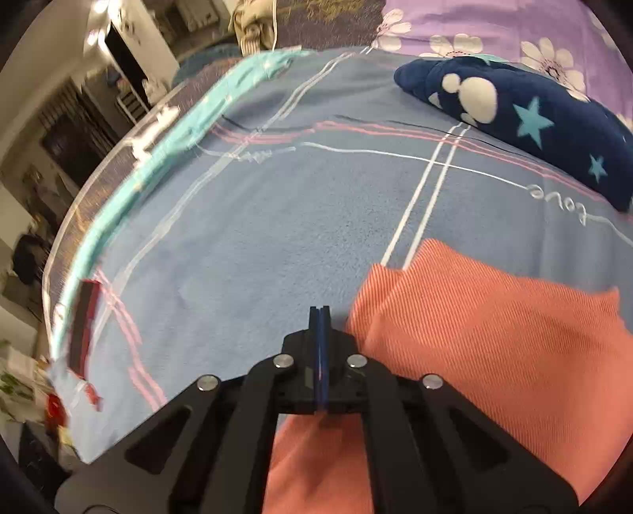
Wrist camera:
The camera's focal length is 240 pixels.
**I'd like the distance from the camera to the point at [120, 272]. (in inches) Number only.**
9.2

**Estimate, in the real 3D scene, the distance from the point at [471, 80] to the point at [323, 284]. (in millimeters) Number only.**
289

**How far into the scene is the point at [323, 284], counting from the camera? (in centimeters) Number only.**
15.7

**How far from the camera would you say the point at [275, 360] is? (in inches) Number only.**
3.3

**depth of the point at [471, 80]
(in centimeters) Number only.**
18.6

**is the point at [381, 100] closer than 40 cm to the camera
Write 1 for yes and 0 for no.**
1

